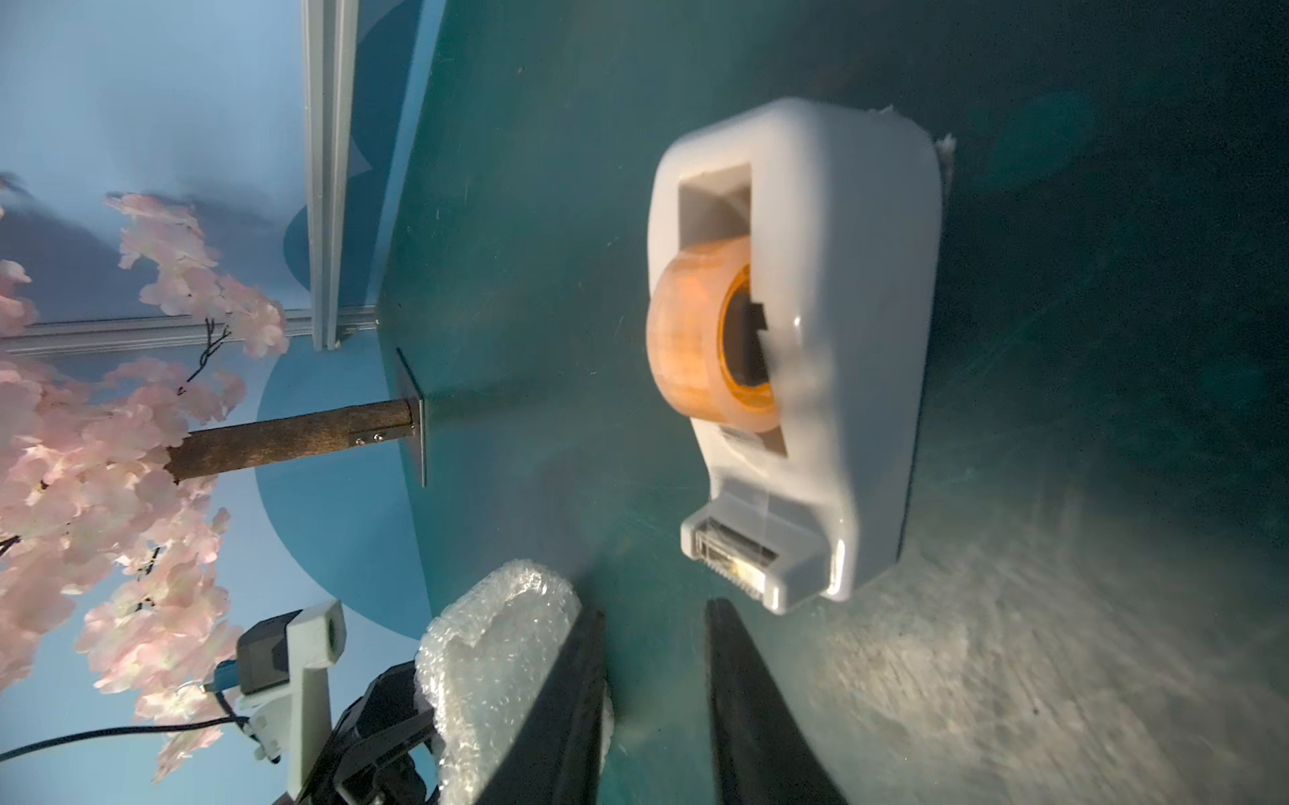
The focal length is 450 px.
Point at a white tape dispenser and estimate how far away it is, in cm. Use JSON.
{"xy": [794, 208], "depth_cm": 8.7}
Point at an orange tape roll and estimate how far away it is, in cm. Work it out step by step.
Location: (705, 316)
Edge pixels: (647, 350), (756, 334)
Size in the image = √((756 − 647)² + (350 − 334)²) = 110 px
Real size ≈ 2.6 cm
Distance = focal length × real size ÷ size in the image = 450 × 2.6 ÷ 110 = 10.6 cm
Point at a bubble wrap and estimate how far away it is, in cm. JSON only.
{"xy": [490, 647], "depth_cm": 25.3}
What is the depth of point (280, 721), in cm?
27.1
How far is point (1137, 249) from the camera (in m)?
0.086
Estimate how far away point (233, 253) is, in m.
0.615
